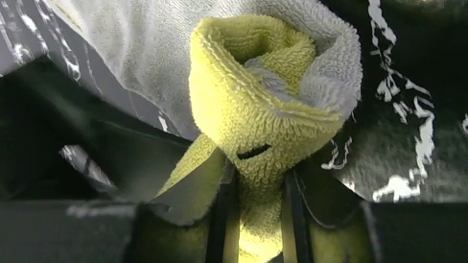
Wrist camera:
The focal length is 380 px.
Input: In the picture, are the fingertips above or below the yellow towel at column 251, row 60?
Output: below
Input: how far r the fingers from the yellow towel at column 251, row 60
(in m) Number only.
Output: 0.039
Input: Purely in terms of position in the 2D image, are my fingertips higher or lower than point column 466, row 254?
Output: higher
